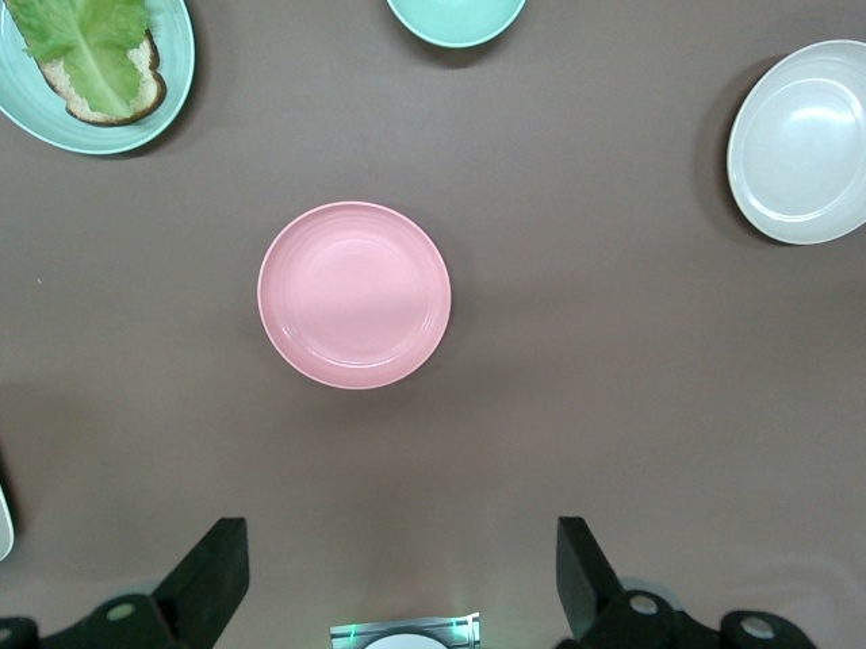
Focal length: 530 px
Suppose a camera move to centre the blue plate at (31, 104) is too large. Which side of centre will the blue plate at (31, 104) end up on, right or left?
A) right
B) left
A)
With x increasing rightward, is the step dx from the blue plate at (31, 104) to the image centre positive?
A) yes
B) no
A)
